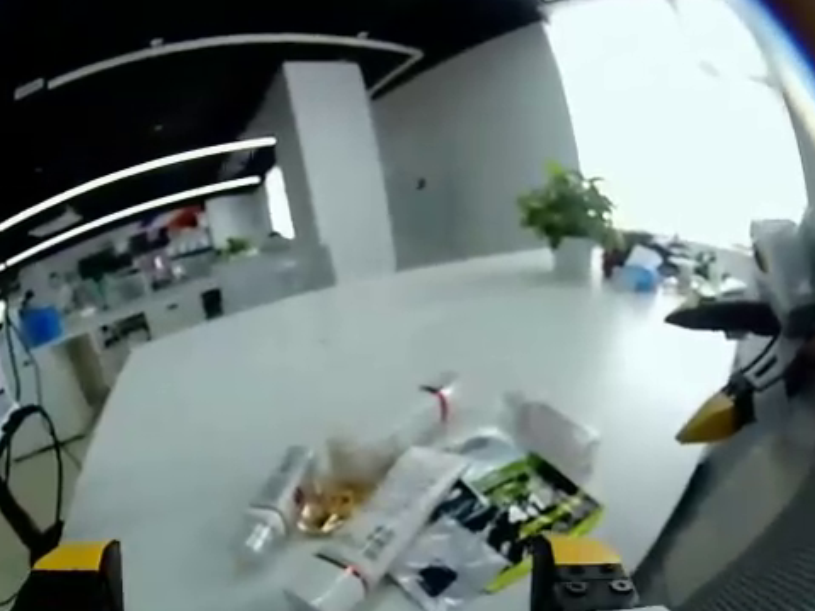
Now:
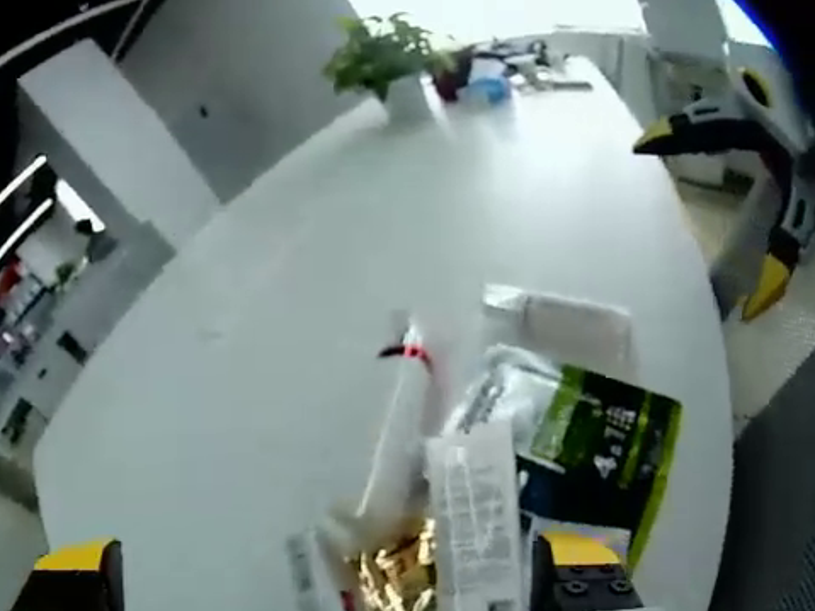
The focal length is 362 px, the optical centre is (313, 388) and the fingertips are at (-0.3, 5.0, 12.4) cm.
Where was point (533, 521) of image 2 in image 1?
[444, 517]
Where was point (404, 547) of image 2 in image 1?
[355, 491]
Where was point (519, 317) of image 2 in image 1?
[520, 409]
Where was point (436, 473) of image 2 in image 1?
[403, 458]
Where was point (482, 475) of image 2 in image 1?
[430, 471]
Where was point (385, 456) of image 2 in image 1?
[381, 433]
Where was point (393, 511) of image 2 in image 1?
[365, 469]
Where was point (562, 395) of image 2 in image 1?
[516, 465]
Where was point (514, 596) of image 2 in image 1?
[398, 532]
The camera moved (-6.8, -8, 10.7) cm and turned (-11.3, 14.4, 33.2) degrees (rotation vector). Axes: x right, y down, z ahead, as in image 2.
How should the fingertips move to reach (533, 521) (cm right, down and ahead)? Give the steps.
In image 1: (444, 517)
Lens distortion: too large to triangulate
Depth by eye ≈ 16.9 cm
Right of the camera ≈ 12.6 cm
Down from the camera ≈ 7.6 cm
From the fingertips = (right, down, depth) − fingertips = (12.6, 7.6, 16.9) − (-0.3, 5.0, 12.4) = (12.9, 2.6, 4.5) cm
Is that point where the fingertips would close? no
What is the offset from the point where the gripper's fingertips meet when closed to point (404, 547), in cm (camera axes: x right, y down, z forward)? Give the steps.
In image 1: (355, 491)
Lens distortion: too large to triangulate
Depth by eye ≈ 20.4 cm
Right of the camera ≈ 5.6 cm
Down from the camera ≈ 9.8 cm
From the fingertips = (right, down, depth) − fingertips = (5.6, 9.8, 20.4) − (-0.3, 5.0, 12.4) = (5.9, 4.8, 8.0) cm
Is that point where the fingertips would close? no
